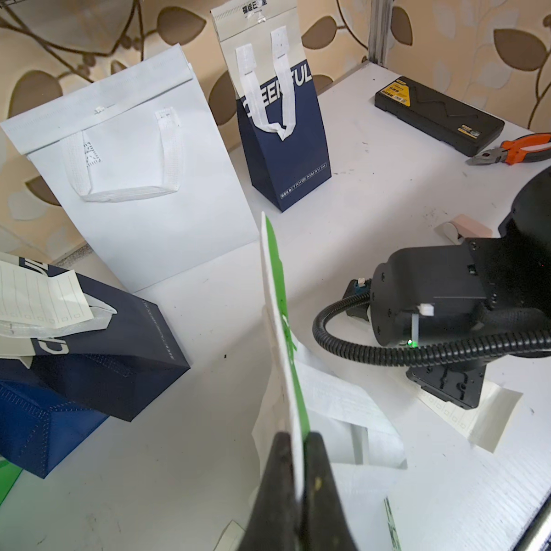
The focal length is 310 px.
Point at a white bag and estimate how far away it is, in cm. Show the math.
Position in the image: (123, 148)
Edge pixels: (64, 209), (221, 140)
Apparent size = √((221 - 64)² + (209 - 140)²) = 171 px
True size ≈ 22.4 cm
Distance = focal length × true size / apparent size = 310 × 22.4 / 171 = 40.6 cm
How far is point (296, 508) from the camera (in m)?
0.068
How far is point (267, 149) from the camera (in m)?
0.463
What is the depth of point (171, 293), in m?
0.489
